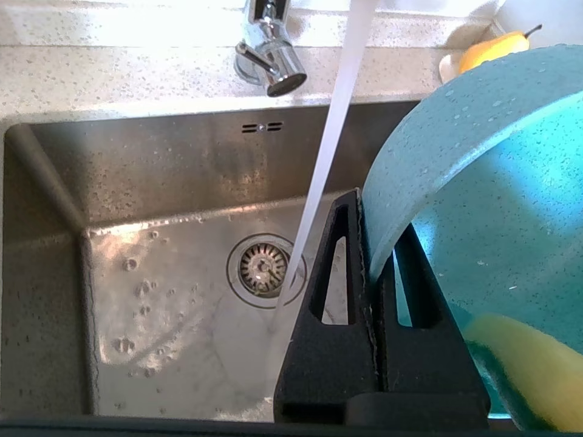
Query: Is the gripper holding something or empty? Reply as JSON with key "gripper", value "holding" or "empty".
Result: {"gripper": "holding"}
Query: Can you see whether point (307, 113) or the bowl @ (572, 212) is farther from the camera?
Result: point (307, 113)
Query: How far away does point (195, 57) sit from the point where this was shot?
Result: 47.8 cm
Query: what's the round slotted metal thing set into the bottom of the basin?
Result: drain strainer
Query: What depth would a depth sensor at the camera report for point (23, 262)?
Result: 37.4 cm
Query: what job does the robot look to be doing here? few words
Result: washing dishes at the sink
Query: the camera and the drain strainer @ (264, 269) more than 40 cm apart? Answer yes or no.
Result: yes
